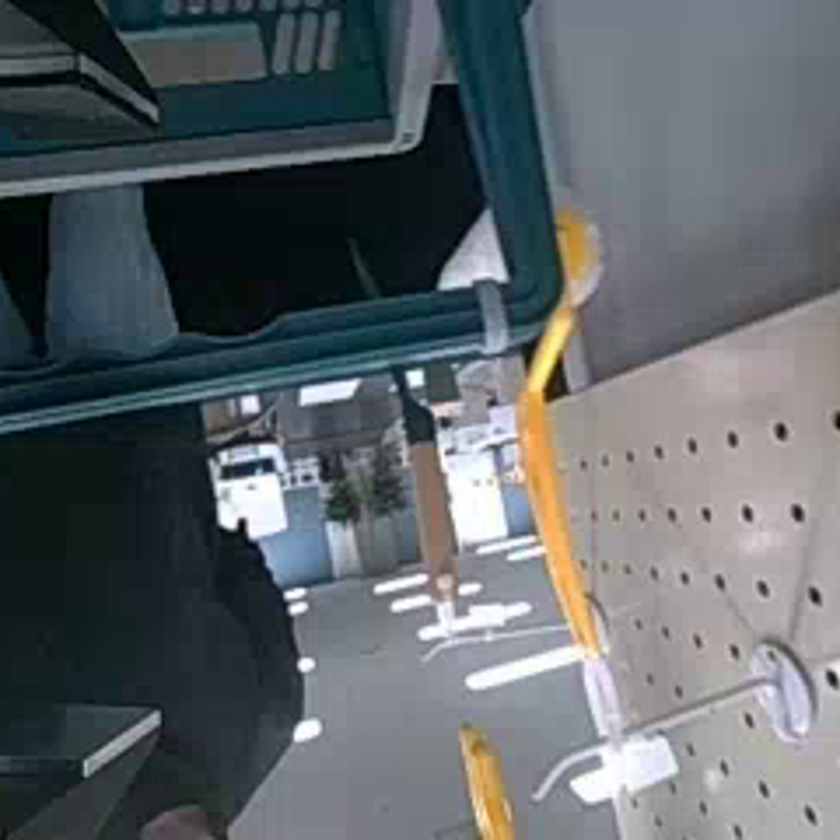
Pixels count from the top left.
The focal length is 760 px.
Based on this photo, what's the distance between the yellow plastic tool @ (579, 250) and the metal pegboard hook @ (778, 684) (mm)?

176 mm

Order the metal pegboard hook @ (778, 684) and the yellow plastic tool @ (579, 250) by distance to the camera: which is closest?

The yellow plastic tool

